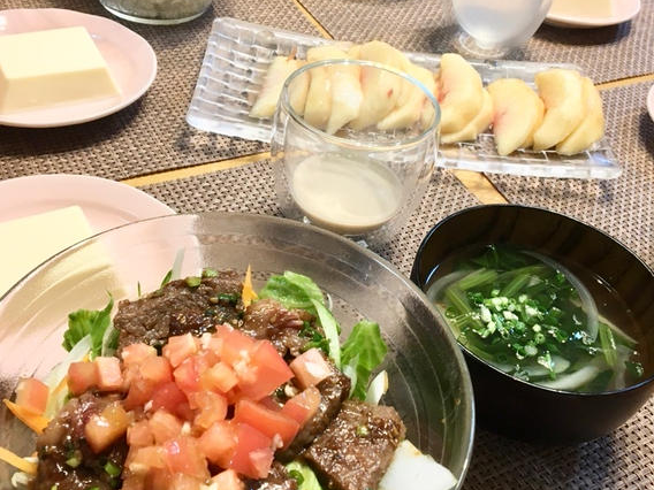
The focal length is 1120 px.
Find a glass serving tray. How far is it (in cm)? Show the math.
Position in the image: (263, 43)
Edge pixels: (204, 67), (615, 160)
Size in pixels = √((615 - 204)² + (160 - 67)²) = 421 px
True size ≈ 26.7 cm
Distance from the camera = focal length × true size / size in pixels = 1120 × 26.7 / 421 = 71.0 cm
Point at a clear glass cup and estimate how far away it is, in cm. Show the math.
Position in the image: (352, 148)
Edge pixels: (350, 236), (357, 61)
Size in pixels = √((357 - 350)² + (236 - 61)²) = 175 px
True size ≈ 9.5 cm
Distance from the camera = focal length × true size / size in pixels = 1120 × 9.5 / 175 = 60.8 cm
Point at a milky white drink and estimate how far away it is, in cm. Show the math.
Position in the image: (345, 192)
Edge pixels: (291, 182), (401, 203)
Size in pixels = √((401 - 291)² + (203 - 182)²) = 112 px
True size ≈ 6.0 cm
Distance from the camera = focal length × true size / size in pixels = 1120 × 6.0 / 112 = 60.0 cm
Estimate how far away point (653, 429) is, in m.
0.559
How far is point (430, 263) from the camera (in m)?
0.554
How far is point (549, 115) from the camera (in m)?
0.705
